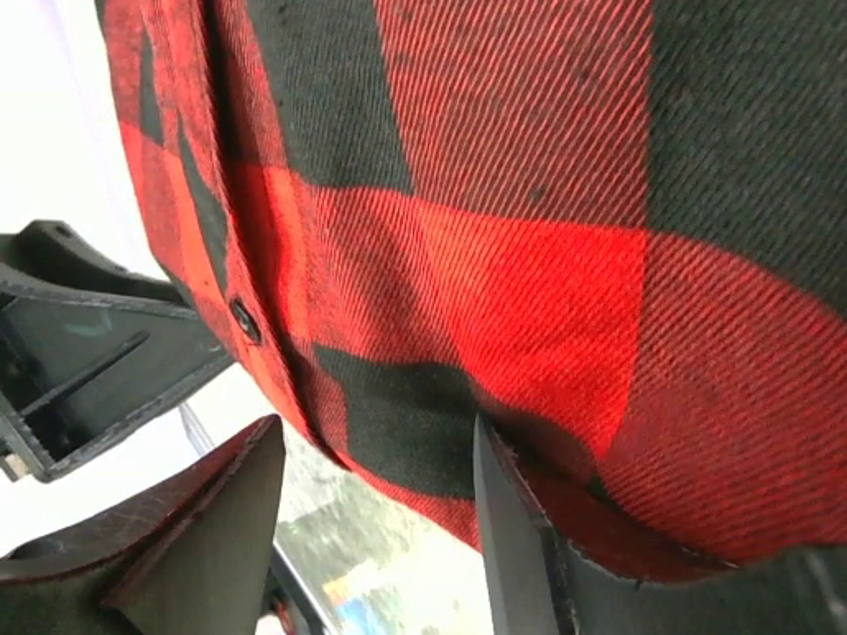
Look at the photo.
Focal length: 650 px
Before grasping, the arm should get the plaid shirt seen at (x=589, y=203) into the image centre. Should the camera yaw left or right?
Right.
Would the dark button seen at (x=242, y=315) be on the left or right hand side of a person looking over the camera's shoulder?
Left.
